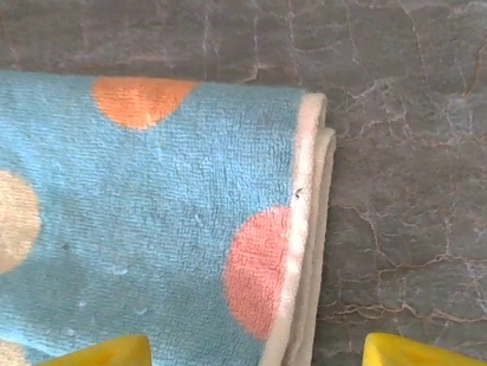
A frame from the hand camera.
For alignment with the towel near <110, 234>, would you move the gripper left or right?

left

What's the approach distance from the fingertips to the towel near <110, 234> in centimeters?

around 7.9 cm

